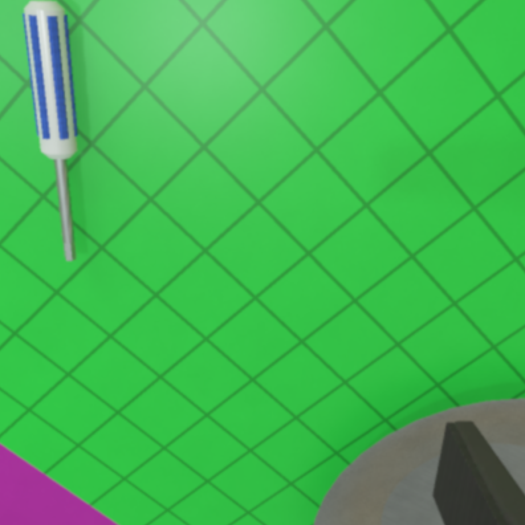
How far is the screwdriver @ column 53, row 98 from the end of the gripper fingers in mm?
212mm.
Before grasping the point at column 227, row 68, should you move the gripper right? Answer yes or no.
Yes.
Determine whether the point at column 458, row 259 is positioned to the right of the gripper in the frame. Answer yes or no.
Yes.
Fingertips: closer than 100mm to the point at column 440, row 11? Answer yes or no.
No.
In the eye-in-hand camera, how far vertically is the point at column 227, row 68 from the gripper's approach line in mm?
Up: 50mm.
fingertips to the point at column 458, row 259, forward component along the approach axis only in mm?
207mm.
